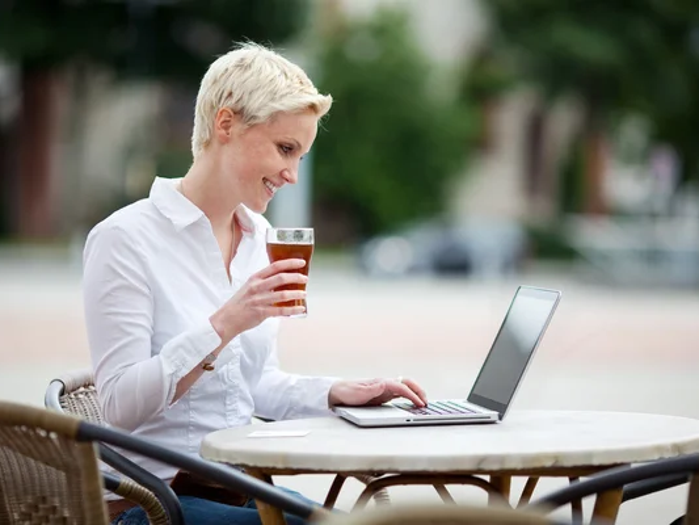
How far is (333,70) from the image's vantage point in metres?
72.5

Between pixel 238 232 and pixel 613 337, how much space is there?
73.0 ft

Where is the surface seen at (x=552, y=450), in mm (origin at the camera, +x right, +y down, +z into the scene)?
(390, 361, 4259)

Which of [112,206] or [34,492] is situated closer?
[34,492]

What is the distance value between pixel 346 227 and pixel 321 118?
236 feet

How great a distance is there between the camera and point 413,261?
53.4m

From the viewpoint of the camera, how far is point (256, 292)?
472cm

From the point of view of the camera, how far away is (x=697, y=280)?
4564 cm

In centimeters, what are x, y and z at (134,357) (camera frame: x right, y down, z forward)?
(-47, 21, 488)

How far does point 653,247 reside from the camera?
154ft

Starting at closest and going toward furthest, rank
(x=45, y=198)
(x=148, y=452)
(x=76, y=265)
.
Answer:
(x=148, y=452) → (x=76, y=265) → (x=45, y=198)

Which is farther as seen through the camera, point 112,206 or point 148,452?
point 112,206

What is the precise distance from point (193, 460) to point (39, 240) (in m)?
63.8

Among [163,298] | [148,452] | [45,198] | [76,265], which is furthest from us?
[45,198]

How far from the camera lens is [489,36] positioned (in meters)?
74.4

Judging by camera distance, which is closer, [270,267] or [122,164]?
[270,267]

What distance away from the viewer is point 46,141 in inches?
2723

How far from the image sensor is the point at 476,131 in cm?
7692

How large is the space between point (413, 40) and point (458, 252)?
20.4 metres

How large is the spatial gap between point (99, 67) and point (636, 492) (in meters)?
59.5

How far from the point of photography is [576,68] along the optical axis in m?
68.3

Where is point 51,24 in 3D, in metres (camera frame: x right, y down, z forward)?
(-8.15, -6.52, 60.74)

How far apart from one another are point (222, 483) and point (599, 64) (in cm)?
6385
